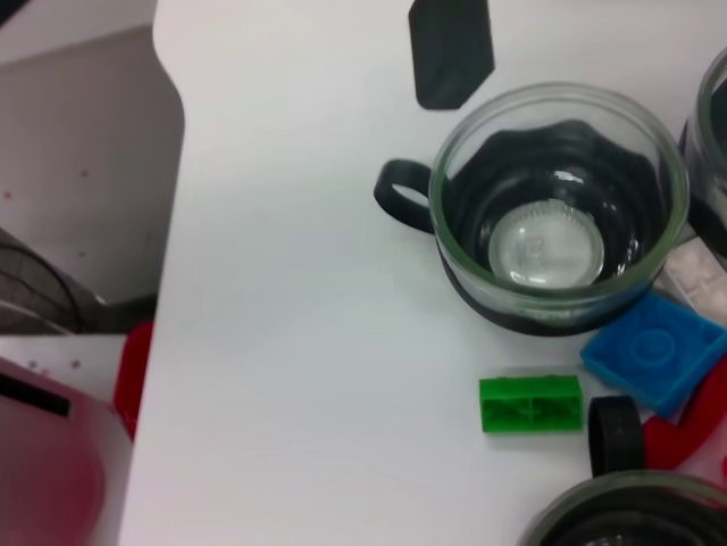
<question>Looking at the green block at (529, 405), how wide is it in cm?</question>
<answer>Probably around 1.8 cm.</answer>
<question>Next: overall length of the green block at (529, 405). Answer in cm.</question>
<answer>That's around 3.2 cm.</answer>
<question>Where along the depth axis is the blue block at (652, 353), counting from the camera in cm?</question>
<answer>I'd estimate 22.3 cm.</answer>
